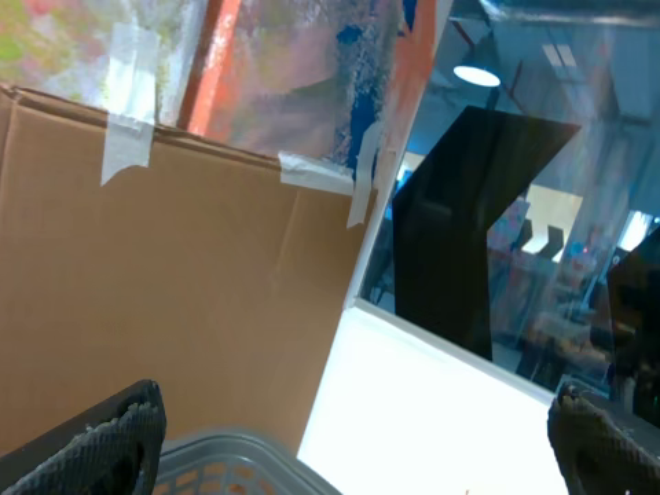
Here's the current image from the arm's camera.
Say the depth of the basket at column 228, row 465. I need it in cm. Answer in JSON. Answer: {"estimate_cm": 54.4}
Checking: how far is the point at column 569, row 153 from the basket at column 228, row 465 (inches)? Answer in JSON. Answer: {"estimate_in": 26.9}
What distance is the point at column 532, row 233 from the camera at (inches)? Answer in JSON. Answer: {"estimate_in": 29.0}
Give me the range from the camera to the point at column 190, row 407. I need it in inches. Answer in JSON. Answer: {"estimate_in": 26.8}
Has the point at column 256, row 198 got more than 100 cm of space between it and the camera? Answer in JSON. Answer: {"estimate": false}
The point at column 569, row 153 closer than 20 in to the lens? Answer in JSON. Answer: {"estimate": false}
